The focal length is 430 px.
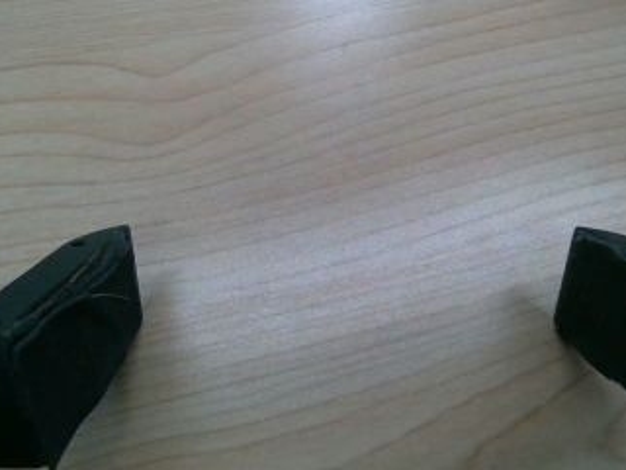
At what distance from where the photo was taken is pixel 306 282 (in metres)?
0.100

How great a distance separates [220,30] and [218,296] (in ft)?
0.281

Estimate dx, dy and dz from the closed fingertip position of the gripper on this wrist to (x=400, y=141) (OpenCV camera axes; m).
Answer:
(0.016, -0.027, 0.004)

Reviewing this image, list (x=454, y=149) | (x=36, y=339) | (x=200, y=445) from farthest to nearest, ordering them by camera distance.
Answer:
(x=454, y=149) → (x=200, y=445) → (x=36, y=339)

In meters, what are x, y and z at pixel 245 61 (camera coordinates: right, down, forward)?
(-0.020, -0.052, 0.127)

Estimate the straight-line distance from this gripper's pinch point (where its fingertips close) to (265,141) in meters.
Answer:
0.034

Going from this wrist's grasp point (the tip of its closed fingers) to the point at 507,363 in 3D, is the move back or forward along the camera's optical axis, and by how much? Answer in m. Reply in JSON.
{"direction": "back", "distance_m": 0.018}

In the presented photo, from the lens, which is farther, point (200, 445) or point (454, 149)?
point (454, 149)

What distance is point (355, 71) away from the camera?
12.6 cm

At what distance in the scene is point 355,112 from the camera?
4.71 inches

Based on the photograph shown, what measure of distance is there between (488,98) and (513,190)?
0.030 meters

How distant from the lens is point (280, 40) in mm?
130

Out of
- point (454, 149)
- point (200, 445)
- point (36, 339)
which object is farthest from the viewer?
point (454, 149)

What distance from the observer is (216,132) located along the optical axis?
116 millimetres

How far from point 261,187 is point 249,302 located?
0.100ft

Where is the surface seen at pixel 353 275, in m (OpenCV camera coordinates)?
(0.009, 0.009, 0.101)

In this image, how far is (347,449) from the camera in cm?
8.6

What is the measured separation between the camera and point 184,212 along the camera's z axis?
0.106 metres

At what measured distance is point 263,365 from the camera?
92mm

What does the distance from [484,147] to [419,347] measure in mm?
58

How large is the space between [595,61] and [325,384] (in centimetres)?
12.4

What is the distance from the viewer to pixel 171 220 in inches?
4.14

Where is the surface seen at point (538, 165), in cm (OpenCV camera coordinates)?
(6.0, -1.9, 11.4)

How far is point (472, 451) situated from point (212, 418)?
5.4cm

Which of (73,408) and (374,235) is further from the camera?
(374,235)

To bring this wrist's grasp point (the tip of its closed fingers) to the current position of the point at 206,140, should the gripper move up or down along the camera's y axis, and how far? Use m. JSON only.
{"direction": "up", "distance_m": 0.028}

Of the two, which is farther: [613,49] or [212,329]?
[613,49]
